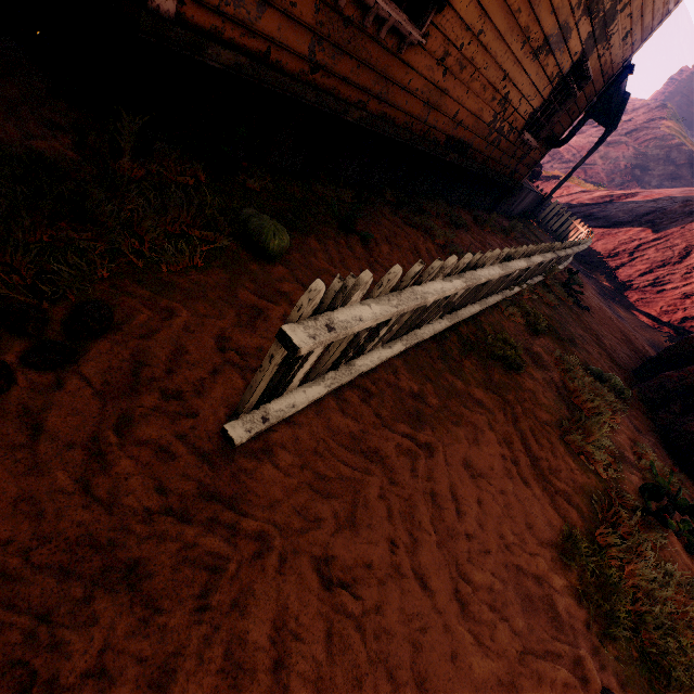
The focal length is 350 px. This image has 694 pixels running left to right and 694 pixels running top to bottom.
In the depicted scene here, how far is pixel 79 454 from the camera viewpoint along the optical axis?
1439 millimetres

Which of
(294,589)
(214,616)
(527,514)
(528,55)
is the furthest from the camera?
(528,55)

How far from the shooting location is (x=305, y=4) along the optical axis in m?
2.91

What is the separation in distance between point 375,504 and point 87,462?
142 centimetres

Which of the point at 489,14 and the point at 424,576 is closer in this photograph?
the point at 424,576

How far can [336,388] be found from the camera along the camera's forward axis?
2.44 m

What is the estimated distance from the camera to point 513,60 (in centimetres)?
528

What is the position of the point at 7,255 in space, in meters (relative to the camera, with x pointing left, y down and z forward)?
(1.74, -0.47, 1.78)

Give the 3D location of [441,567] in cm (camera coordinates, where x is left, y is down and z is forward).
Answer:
(-53, 124, 195)

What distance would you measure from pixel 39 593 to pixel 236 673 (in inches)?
28.6

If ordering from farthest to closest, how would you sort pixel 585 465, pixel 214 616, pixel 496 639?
1. pixel 585 465
2. pixel 496 639
3. pixel 214 616

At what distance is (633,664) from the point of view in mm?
2129

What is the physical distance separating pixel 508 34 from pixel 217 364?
5.93 metres

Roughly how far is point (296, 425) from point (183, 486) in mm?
693

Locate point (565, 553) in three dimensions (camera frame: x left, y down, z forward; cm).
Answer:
(-153, 145, 243)

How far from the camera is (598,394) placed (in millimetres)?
4859

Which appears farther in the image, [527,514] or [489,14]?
[489,14]

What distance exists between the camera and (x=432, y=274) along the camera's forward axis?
6.88 feet

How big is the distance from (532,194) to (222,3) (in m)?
11.7

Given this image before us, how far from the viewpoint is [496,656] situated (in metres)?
1.75

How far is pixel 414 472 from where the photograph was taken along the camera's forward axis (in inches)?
90.6

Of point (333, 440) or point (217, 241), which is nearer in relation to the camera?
point (333, 440)

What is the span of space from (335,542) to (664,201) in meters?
21.9
